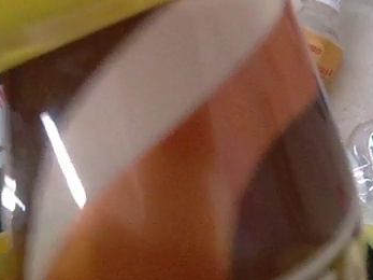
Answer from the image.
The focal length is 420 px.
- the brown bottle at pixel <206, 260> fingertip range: 41 mm
